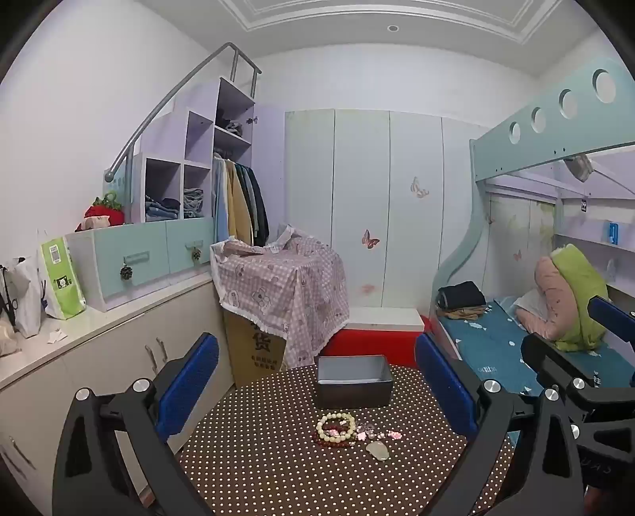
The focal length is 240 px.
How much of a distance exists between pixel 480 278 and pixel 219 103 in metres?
2.335

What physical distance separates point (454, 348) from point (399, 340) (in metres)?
0.387

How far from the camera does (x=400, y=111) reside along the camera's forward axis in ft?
4.828

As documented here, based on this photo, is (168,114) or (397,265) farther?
(397,265)

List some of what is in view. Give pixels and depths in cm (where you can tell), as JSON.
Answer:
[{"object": "open grey box", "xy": [353, 381]}, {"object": "pale jade pendant", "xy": [377, 452], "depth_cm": 29.9}, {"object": "pink checked cloth", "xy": [277, 286], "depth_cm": 106.1}, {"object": "dark red bead bracelet", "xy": [326, 441]}, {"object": "red stool", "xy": [372, 341], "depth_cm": 147.6}, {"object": "round brown polka-dot table", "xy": [277, 468], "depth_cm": 27.5}]

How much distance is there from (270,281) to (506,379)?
116.6cm

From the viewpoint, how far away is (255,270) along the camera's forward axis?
1100 mm

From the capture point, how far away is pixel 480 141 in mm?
1229

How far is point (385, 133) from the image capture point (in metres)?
1.533

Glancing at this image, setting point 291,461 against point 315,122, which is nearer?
point 291,461

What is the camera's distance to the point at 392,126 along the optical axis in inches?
59.43

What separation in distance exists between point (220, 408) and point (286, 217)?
1511mm

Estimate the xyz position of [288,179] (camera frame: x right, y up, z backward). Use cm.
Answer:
(-21.7, 63.2, -172.4)

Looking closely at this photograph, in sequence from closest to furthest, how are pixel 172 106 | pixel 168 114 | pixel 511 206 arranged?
pixel 168 114
pixel 172 106
pixel 511 206

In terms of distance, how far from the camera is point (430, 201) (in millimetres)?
1569

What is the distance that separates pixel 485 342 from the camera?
3.554ft

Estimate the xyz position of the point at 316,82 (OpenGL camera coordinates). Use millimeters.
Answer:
(-11, 1432, -1533)

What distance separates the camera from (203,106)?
1.143 m
